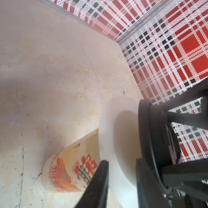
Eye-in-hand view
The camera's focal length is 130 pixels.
1. Check whether the cup seen at (74, 168) sits less than 0.2 m away from the jaw tips.
yes
